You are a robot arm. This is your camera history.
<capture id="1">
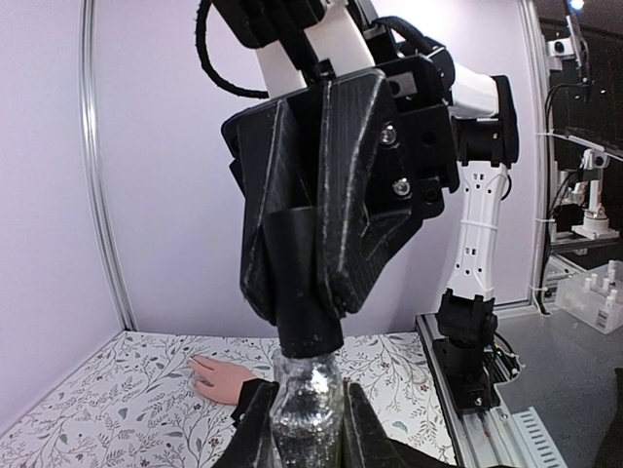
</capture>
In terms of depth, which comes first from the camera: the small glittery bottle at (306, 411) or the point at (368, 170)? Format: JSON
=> {"result": "small glittery bottle at (306, 411)"}
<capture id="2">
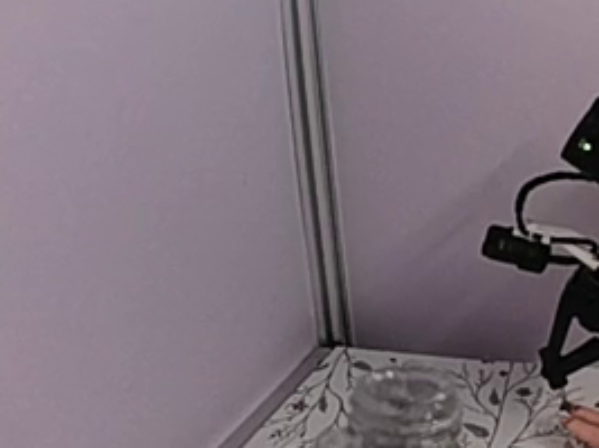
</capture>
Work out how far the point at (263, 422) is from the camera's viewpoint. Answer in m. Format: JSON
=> {"result_m": 0.709}
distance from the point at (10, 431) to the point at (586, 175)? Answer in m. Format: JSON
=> {"result_m": 0.456}
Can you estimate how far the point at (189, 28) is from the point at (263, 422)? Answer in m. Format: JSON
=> {"result_m": 0.366}
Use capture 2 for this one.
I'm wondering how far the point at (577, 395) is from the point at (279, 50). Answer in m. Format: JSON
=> {"result_m": 0.451}
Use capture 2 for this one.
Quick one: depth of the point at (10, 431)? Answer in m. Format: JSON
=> {"result_m": 0.473}
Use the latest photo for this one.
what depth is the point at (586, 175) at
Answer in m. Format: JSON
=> {"result_m": 0.557}
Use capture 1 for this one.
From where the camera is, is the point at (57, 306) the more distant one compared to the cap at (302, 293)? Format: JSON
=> {"result": true}
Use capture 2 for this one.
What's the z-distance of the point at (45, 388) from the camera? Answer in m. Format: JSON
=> {"result_m": 0.502}
